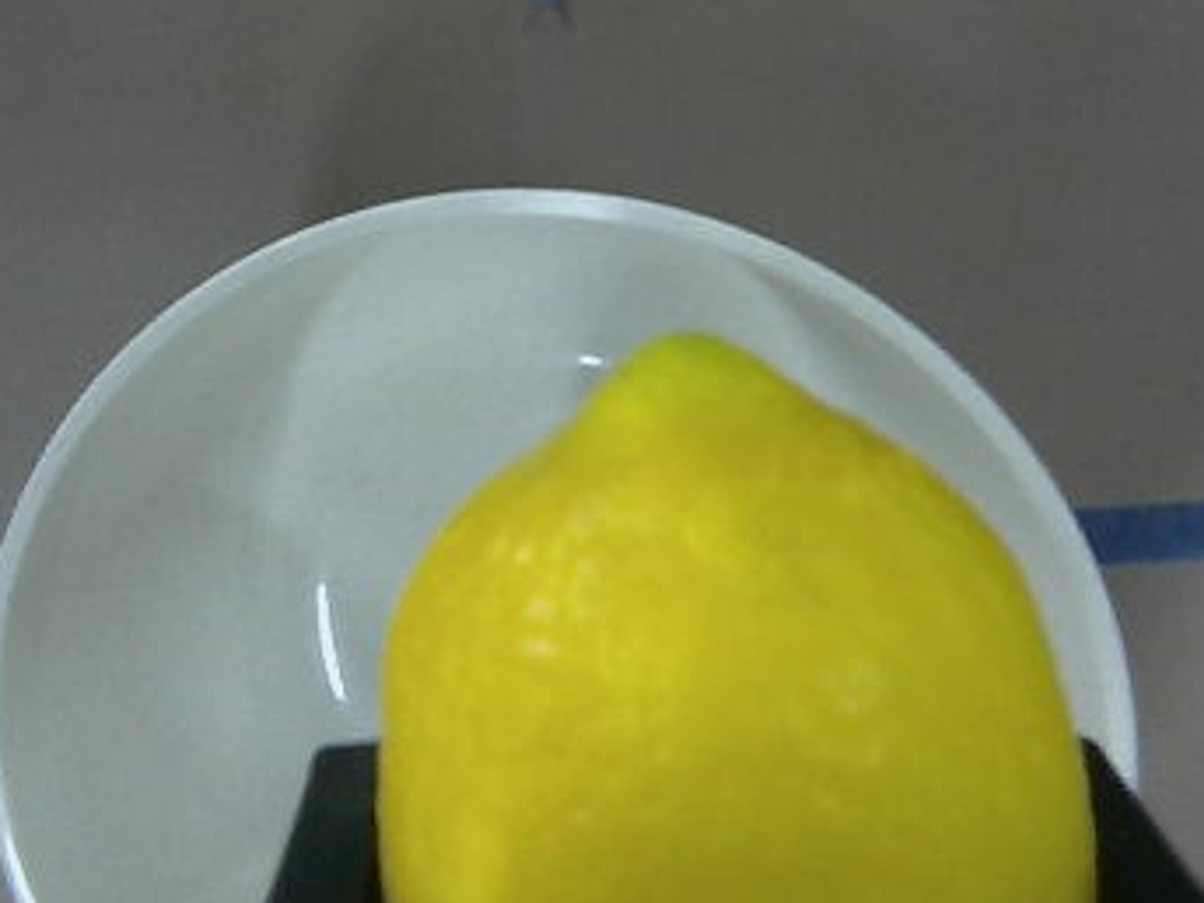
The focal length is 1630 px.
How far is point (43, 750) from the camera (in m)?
0.228
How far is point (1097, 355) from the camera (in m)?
0.265
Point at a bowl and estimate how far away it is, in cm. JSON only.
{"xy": [232, 502], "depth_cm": 26.0}
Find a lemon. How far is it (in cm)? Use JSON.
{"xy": [736, 813], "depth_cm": 13.0}
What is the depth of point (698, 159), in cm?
26.7
